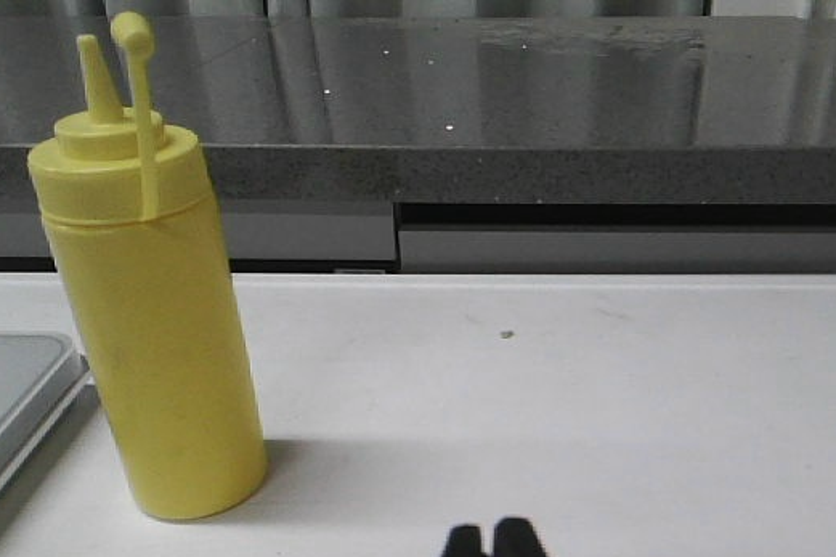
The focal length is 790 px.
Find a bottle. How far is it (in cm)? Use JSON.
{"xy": [129, 207], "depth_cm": 28.4}
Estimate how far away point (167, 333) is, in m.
0.311
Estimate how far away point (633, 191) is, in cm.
54.2
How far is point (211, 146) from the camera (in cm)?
54.3
